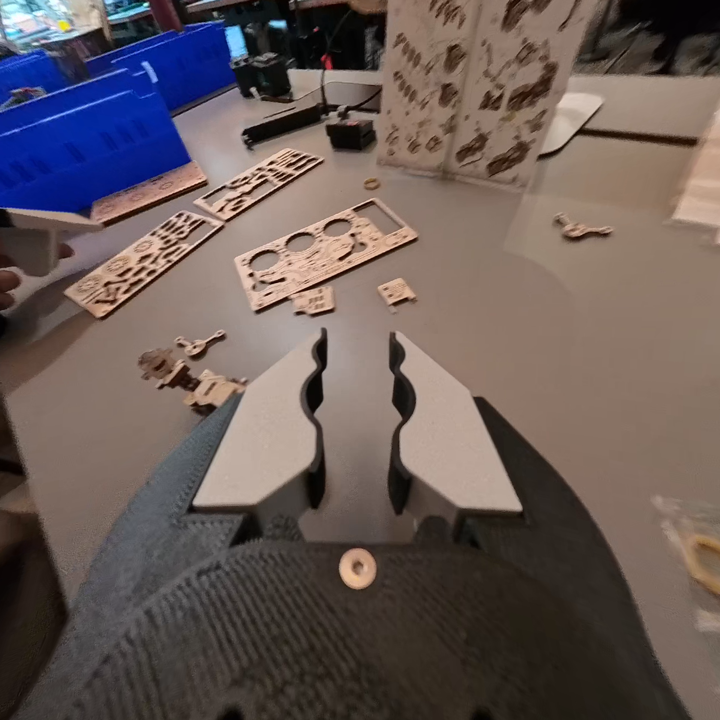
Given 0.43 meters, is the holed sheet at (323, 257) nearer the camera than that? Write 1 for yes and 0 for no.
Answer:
1
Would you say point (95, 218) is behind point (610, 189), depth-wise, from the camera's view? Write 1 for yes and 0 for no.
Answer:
1
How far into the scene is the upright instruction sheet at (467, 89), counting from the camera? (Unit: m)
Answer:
0.286
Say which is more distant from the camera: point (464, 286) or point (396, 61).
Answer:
point (396, 61)
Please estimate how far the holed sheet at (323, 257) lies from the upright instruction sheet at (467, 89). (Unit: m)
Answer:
0.209
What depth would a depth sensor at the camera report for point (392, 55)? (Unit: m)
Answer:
0.300
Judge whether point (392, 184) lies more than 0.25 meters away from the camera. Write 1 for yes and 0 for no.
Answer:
1
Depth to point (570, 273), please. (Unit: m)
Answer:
0.228
